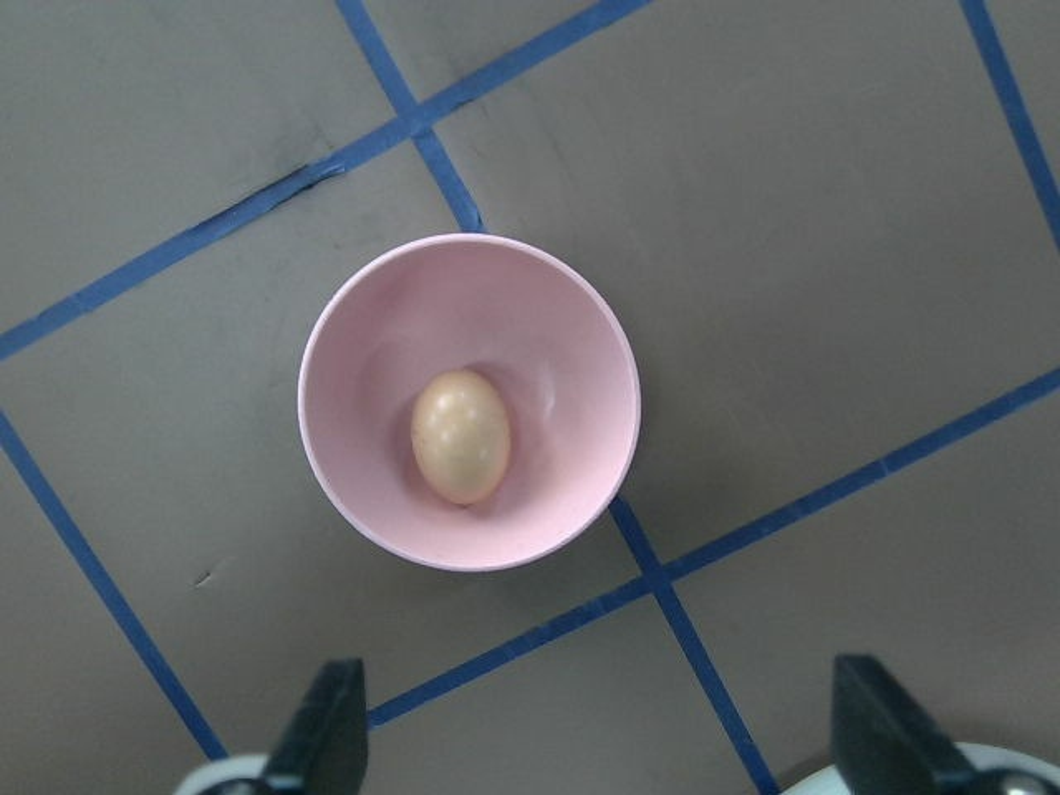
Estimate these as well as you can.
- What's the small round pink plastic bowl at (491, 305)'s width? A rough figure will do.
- roughly 5 in
